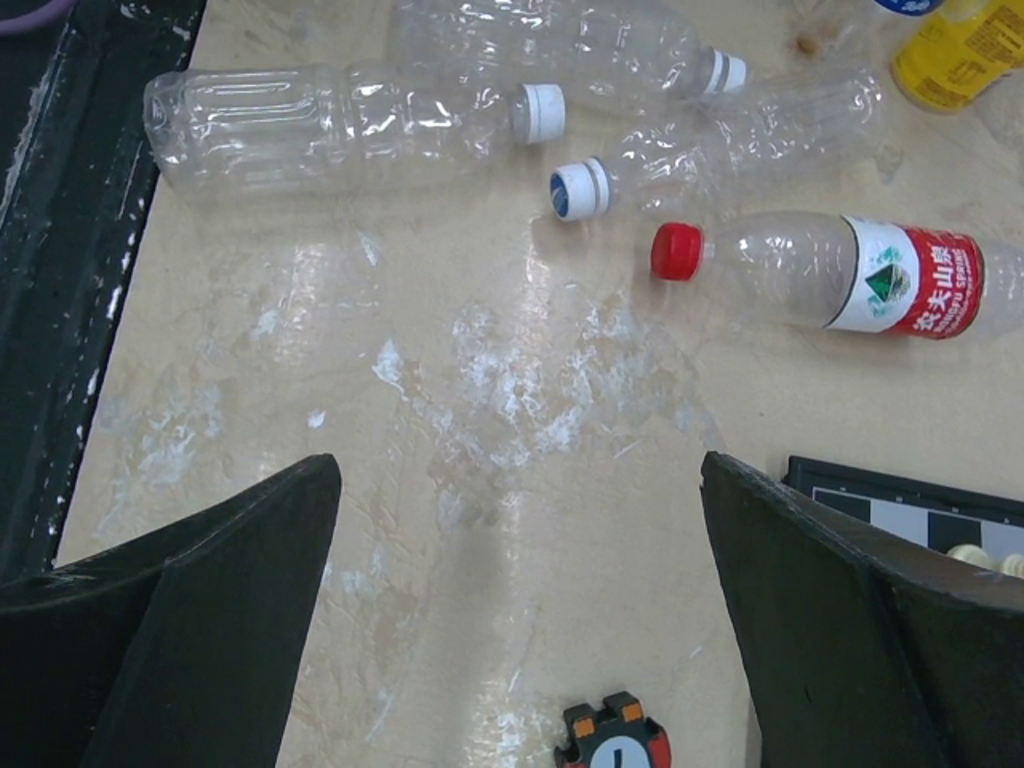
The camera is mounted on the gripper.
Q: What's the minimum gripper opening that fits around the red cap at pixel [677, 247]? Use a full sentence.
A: In reality, the red cap at pixel [677, 247] is 3 cm wide.
